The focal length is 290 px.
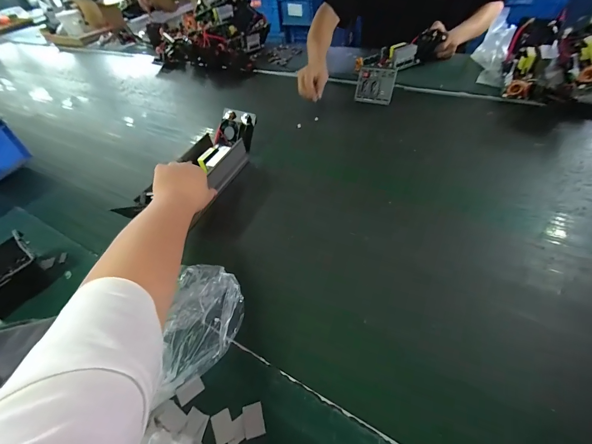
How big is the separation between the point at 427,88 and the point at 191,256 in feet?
2.582

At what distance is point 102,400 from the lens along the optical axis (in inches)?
7.96

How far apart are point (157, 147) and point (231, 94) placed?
331mm

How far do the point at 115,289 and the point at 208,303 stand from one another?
6.50 inches

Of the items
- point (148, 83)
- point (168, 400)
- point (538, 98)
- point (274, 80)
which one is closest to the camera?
point (168, 400)

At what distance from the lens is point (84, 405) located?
0.193m

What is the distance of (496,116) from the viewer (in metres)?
0.766

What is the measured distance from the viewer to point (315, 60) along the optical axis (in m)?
0.833

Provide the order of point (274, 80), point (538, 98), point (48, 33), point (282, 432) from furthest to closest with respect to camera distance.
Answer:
point (48, 33), point (274, 80), point (538, 98), point (282, 432)

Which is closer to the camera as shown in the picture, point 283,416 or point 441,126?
point 283,416

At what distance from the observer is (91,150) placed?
806 mm

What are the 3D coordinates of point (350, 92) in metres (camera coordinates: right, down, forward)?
(0.164, -0.391, 0.879)

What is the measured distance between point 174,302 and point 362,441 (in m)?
0.287

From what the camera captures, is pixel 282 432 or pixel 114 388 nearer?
pixel 114 388

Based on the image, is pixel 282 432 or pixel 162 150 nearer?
pixel 282 432

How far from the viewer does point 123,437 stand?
20.2cm

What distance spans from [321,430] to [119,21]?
2.531m

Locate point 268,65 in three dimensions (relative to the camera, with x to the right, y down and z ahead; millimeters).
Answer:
(-105, -586, 1097)

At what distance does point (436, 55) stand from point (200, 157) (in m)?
0.829

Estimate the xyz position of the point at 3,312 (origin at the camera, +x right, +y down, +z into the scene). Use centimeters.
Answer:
(-47.4, 14.7, 47.3)

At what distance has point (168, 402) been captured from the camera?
359 mm

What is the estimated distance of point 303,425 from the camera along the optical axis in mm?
328

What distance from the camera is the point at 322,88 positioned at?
2.649 feet
